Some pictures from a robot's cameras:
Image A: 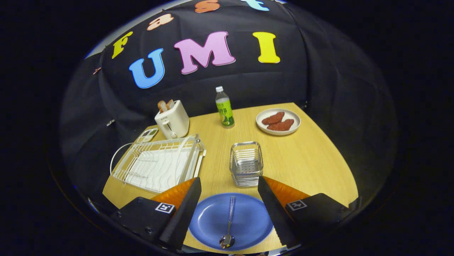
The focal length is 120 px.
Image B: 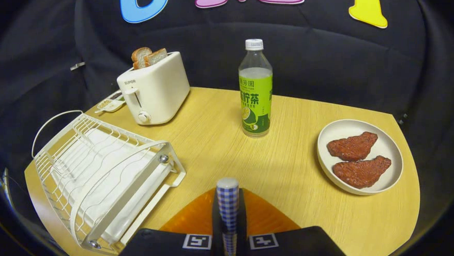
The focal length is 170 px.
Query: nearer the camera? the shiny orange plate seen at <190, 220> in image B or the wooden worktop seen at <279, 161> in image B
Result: The shiny orange plate.
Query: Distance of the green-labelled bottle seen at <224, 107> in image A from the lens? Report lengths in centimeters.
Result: Approx. 47.5 centimeters.
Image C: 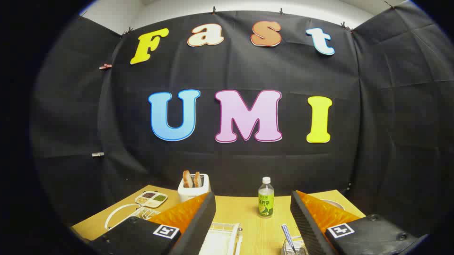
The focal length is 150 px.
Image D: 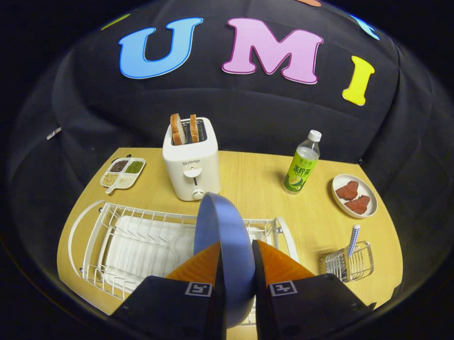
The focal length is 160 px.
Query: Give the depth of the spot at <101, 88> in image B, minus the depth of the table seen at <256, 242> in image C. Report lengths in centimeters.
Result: 52.5 centimeters.
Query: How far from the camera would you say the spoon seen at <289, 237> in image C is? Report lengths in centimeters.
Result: Approx. 26.9 centimeters.
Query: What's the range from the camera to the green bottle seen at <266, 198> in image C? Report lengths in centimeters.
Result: Approx. 50.0 centimeters.
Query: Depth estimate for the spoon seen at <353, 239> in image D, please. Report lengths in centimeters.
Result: Approx. 18.6 centimeters.
